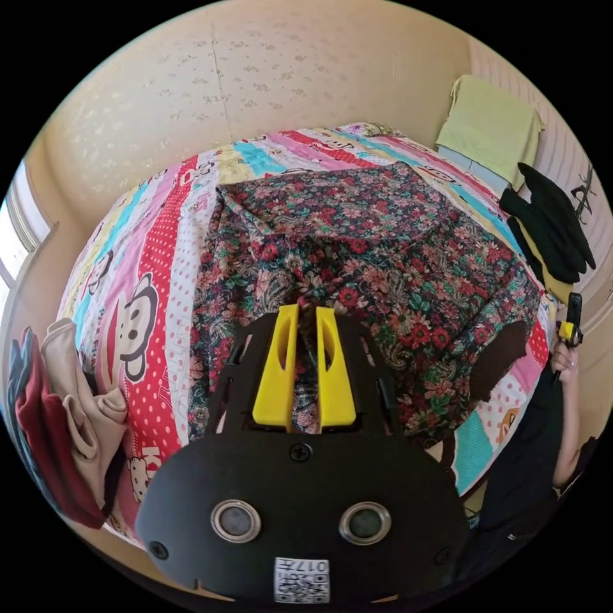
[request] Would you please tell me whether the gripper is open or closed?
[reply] The gripper is nearly closed, with only a narrow gap between its jaws.
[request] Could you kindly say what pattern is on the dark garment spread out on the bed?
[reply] A multicoloured floral print
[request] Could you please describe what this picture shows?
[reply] A fisheye view shows a black gripper with yellow jaws over a dark floral garment spread on a bed with a colourful striped cover, with other clothes draped to the left and right and a person's arm at the right edge.
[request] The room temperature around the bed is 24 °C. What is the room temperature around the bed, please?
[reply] The room temperature around the bed is 24 °C.
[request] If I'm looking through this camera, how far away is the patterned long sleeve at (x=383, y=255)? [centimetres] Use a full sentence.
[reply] The range from the camera to the patterned long sleeve at (x=383, y=255) is 21.3 centimetres.
